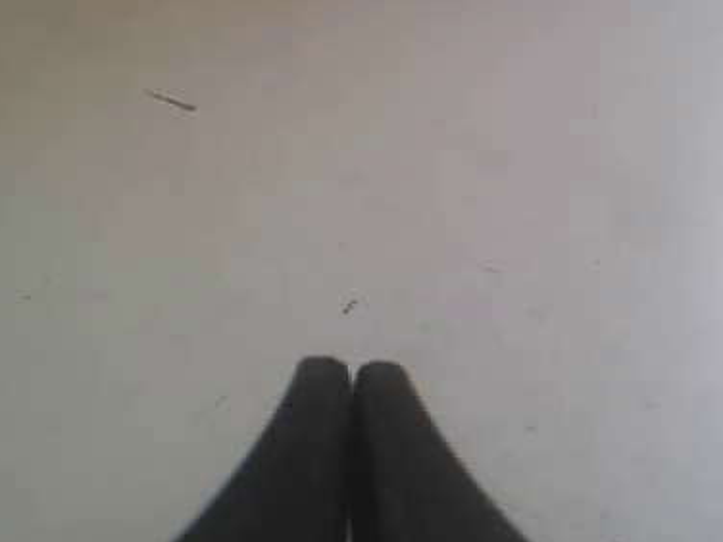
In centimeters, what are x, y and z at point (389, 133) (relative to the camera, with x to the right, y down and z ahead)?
(1.1, -5.5, 37.8)

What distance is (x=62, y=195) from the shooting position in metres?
0.38

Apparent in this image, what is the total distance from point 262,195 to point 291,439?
267 millimetres

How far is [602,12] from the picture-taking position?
1.423 feet

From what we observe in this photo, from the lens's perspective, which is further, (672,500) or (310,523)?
(672,500)

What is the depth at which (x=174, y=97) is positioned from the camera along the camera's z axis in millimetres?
425

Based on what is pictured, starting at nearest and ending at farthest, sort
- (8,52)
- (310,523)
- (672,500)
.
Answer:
(310,523)
(672,500)
(8,52)

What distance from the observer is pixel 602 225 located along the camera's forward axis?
0.32 meters

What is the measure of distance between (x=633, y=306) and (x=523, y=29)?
7.44 inches

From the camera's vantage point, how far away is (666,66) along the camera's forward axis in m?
0.39

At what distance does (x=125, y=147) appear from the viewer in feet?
1.30

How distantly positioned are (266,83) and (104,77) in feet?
0.28

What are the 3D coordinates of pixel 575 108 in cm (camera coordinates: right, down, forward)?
(8.6, -6.5, 37.4)

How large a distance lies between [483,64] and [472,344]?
0.565 ft

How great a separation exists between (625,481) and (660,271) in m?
0.08

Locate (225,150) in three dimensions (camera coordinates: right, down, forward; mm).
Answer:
(-56, -49, 384)

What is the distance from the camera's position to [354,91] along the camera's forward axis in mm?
408

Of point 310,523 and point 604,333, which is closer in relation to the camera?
point 310,523

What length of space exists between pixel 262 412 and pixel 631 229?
0.442ft

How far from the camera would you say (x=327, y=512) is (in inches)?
3.34

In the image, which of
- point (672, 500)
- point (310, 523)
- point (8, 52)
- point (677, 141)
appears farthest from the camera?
point (8, 52)

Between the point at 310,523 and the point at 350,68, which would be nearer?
the point at 310,523

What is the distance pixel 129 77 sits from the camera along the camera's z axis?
445 mm
